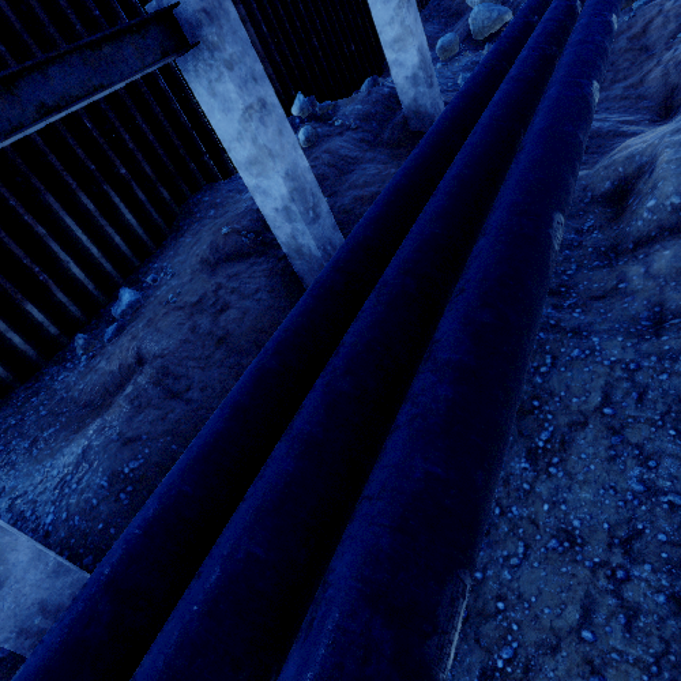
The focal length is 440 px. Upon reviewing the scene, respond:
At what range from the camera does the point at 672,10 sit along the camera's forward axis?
1026 cm

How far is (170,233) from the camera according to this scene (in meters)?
8.96

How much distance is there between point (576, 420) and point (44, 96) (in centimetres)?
554

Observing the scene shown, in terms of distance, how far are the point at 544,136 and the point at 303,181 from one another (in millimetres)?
2813

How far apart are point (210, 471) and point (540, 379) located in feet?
11.5

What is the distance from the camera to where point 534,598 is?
3563 millimetres

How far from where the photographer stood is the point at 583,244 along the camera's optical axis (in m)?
6.32

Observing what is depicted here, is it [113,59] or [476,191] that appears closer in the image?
[113,59]

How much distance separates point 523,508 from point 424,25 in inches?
796

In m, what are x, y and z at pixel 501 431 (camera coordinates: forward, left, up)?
(2.59, -0.94, -0.53)

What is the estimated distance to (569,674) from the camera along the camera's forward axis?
3055 mm

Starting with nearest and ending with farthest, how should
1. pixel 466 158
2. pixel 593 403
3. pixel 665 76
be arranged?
pixel 593 403
pixel 466 158
pixel 665 76

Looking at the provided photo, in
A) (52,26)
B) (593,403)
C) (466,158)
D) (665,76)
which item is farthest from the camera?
(665,76)

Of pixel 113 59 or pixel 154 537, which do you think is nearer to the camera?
pixel 154 537

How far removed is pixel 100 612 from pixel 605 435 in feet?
13.9

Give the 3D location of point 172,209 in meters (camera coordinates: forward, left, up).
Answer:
(9.05, 3.56, 2.77)

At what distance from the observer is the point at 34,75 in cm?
344

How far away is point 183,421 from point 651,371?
16.6 ft

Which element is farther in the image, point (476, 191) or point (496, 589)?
point (476, 191)

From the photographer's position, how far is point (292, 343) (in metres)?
3.84

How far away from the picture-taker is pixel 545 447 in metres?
4.34

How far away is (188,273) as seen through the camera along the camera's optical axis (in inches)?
291

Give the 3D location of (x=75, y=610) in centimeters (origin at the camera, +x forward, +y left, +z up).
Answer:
(253, 160, -162)
